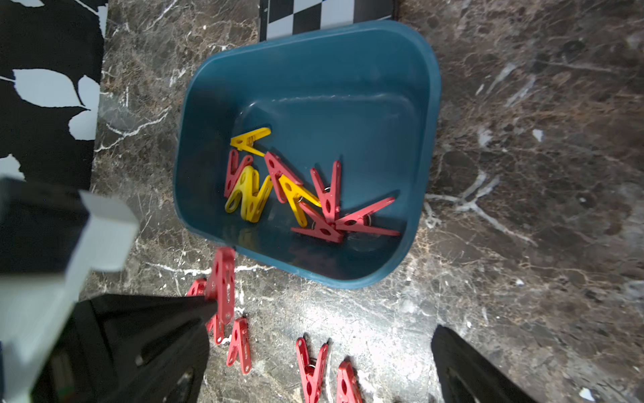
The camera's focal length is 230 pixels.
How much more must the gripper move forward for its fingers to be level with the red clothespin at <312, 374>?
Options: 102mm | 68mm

68mm

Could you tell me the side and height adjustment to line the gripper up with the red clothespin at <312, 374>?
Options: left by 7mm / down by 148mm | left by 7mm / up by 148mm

left by 7mm / down by 148mm

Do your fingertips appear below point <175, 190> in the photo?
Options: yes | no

yes

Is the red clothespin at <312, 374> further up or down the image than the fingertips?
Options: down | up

down

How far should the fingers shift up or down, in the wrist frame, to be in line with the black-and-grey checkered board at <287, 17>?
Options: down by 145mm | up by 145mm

up by 145mm

